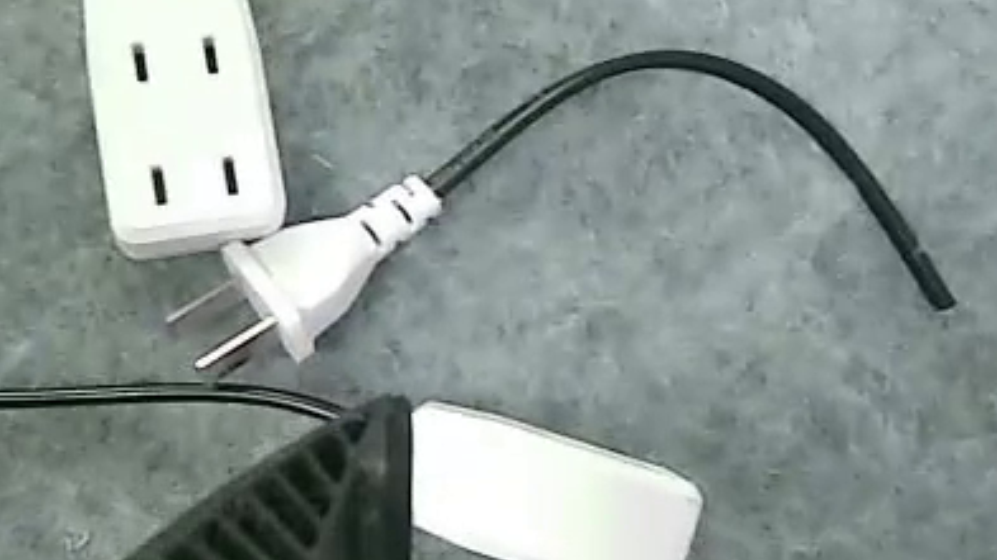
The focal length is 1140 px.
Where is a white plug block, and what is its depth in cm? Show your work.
Location: (171, 41)
Edge pixels: (94, 109), (264, 81)
Span in pixels = √((264 − 94)² + (109 − 81)²) = 172 px
Real span ≈ 2.9 cm
Depth = focal length × real span ÷ span in pixels = 1140 × 2.9 ÷ 172 = 19.2 cm
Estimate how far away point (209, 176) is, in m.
0.197
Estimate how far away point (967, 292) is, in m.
0.222
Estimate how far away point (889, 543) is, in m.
0.214
